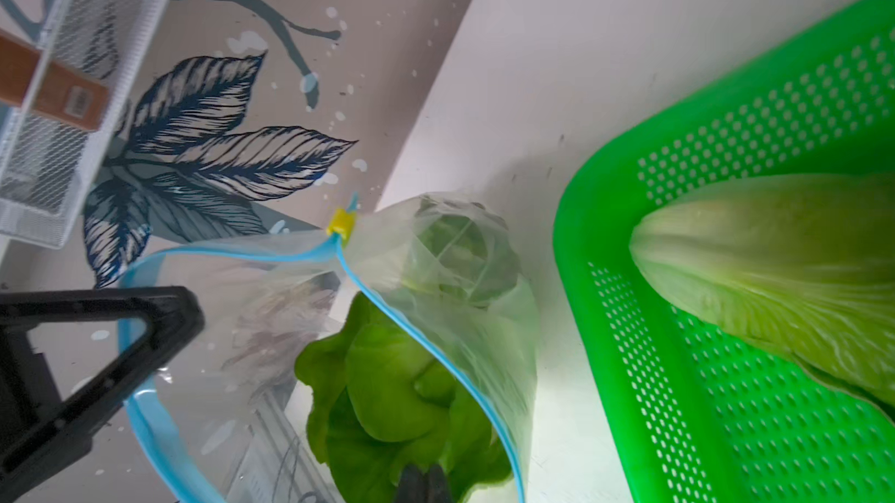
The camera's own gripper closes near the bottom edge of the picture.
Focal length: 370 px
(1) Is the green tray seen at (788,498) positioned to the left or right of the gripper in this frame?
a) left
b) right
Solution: b)
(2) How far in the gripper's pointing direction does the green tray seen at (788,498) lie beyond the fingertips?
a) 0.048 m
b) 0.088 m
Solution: b)
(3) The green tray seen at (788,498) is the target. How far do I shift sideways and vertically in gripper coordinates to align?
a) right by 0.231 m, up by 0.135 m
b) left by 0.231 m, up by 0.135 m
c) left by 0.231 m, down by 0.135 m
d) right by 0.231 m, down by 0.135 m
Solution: d)
